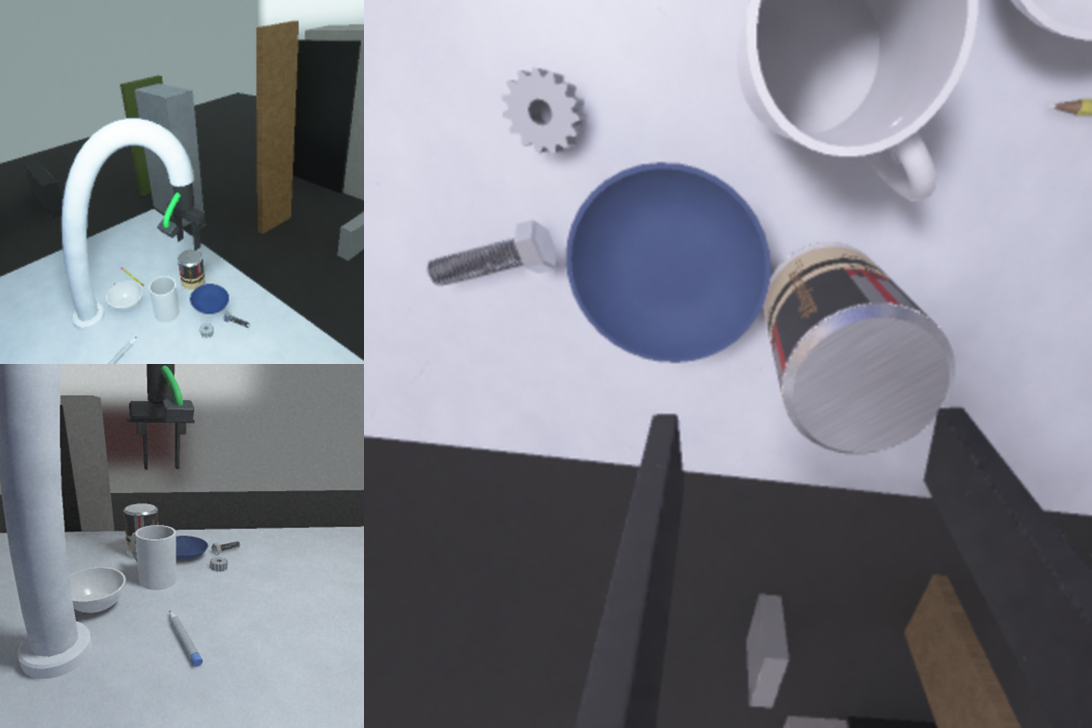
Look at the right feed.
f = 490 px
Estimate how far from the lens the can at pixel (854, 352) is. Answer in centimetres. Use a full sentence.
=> Along the camera's viewing axis, the can at pixel (854, 352) is 19.9 centimetres out.
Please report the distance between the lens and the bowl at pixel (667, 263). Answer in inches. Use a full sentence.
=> In this image, the depth of the bowl at pixel (667, 263) is roughly 11.4 inches.
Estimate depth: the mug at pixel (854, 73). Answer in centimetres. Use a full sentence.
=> The mug at pixel (854, 73) lies at roughly 24.6 centimetres from the camera.
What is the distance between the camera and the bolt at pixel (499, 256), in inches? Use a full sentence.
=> The z-distance from the camera to the bolt at pixel (499, 256) is 10.7 inches.
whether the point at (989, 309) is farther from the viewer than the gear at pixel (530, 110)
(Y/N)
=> Y.
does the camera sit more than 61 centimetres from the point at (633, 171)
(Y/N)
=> N.
